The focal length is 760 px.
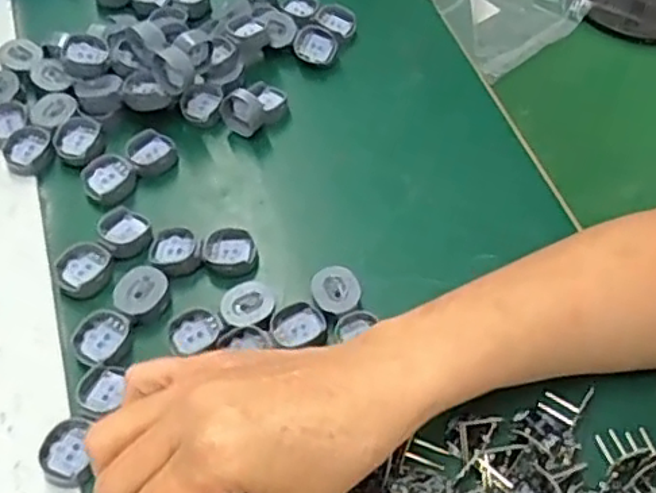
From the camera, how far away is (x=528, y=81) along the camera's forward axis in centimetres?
148.0

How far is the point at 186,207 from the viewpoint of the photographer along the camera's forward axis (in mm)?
472

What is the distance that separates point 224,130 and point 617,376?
0.28m

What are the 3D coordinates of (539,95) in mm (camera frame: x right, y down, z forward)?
(421, -302, 1472)

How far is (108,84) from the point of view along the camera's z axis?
491mm

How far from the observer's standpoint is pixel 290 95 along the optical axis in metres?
0.52

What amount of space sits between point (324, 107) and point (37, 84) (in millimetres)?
184

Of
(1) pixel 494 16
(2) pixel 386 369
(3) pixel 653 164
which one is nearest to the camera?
(2) pixel 386 369

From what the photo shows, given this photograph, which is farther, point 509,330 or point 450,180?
point 450,180

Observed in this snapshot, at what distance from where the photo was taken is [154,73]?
487 millimetres

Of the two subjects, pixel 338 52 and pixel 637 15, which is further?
pixel 637 15

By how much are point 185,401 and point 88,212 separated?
19.4cm

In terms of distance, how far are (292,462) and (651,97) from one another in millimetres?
1391

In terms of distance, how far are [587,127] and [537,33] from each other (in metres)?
0.27

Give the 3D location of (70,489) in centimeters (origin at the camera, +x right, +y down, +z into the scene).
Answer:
(-11.7, 11.1, 37.6)

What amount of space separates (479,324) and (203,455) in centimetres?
12.6

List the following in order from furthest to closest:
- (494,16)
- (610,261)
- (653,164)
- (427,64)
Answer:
(494,16) > (653,164) > (427,64) > (610,261)

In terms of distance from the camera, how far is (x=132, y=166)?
47.0cm

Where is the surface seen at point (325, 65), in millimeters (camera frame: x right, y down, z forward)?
(0, -127, 530)

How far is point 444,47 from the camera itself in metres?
0.54

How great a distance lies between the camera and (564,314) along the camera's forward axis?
0.35 meters

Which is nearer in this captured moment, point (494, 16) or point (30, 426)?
point (30, 426)

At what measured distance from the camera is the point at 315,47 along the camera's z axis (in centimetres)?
52.6
